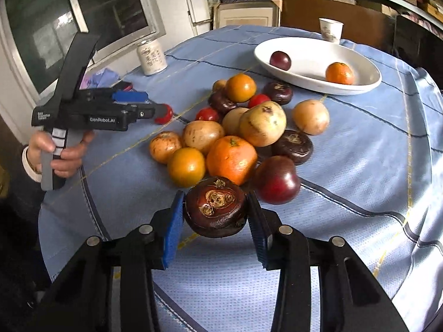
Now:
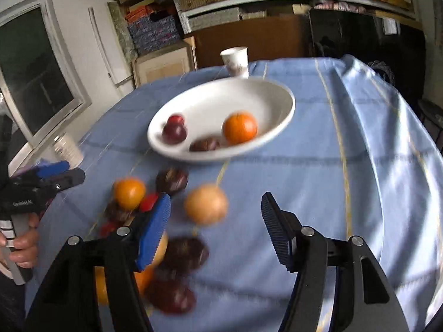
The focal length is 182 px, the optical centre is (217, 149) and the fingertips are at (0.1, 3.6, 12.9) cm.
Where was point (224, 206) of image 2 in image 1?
[327, 120]
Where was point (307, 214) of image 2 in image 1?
[383, 155]
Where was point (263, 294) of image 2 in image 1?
[349, 204]
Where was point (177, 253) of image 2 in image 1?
[289, 139]
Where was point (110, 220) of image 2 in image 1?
[212, 107]
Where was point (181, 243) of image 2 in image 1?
[292, 134]
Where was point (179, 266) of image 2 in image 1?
[286, 154]
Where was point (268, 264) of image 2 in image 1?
[354, 181]
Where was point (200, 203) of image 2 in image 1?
[308, 111]
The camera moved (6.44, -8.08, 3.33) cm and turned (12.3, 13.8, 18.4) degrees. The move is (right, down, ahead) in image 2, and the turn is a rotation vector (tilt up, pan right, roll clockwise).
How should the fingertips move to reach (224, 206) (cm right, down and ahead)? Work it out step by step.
In image 1: (327, 120)
Lens distortion: too large to triangulate
Depth ≈ 18.0 cm
Right of the camera ≈ 0.7 cm
Down from the camera ≈ 5.8 cm
Offset = (right, down, depth) − fingertips = (0.7, 5.8, 18.0) − (0.1, 3.6, 12.9) = (0.6, 2.2, 5.1) cm
Between the fingers? no
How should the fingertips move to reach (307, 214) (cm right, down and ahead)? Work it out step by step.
In image 1: (383, 155)
Lens distortion: too large to triangulate
Depth ≈ 16.2 cm
Right of the camera ≈ 9.3 cm
Down from the camera ≈ 6.7 cm
Offset = (right, down, depth) − fingertips = (9.3, 6.7, 16.2) − (0.1, 3.6, 12.9) = (9.2, 3.1, 3.3) cm
Between the fingers? no
